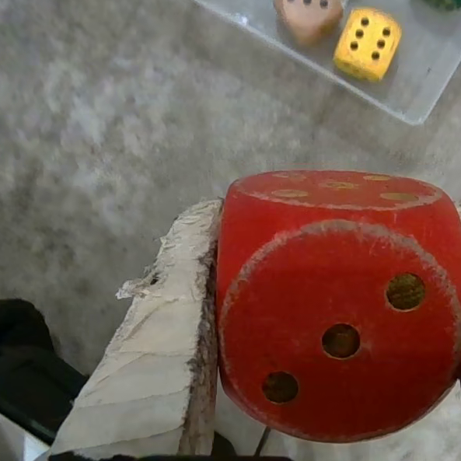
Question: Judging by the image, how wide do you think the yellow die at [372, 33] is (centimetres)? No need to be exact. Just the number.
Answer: 5

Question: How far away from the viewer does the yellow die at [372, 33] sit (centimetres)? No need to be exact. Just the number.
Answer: 45

